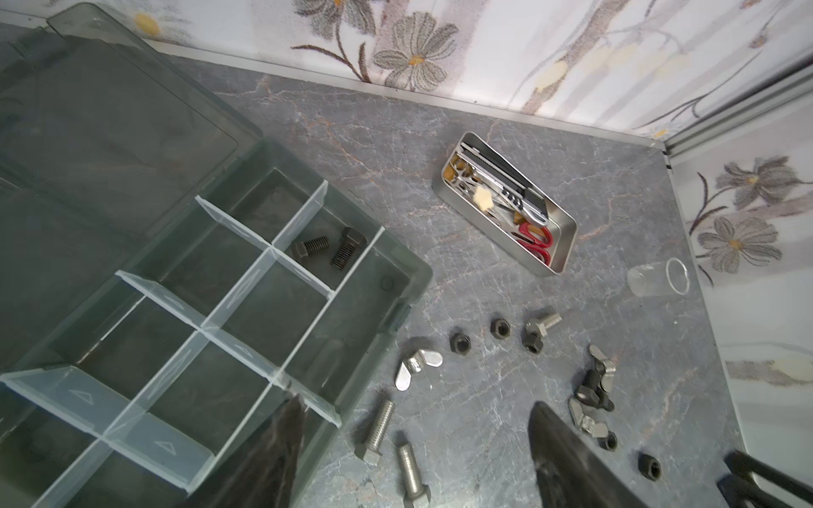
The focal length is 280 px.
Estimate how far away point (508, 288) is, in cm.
36.7
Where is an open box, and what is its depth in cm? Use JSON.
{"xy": [365, 352], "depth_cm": 28.8}
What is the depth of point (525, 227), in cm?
38.5
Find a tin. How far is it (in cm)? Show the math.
Location: (565, 246)
Edges: (448, 157), (568, 257)
Size in pixels = sqrt((568 - 448)^2 + (257 - 157)^2) = 156 px
Real size: about 20.4 cm
Depth = focal length * real size / size in pixels = 280 * 20.4 / 156 = 36.6 cm
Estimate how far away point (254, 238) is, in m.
0.230
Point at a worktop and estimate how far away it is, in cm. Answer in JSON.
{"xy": [396, 131], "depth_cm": 36.1}
